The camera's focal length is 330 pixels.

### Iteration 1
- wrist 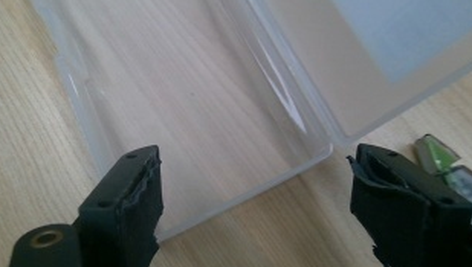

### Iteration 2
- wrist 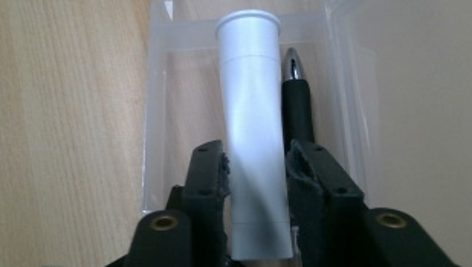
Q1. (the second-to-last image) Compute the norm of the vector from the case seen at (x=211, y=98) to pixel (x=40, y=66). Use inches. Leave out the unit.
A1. 2.9

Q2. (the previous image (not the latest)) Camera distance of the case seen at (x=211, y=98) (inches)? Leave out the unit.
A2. 5.2

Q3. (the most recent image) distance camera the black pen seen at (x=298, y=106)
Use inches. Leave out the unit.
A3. 4.7

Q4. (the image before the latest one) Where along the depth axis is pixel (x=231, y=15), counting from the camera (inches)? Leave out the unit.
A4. 5.6

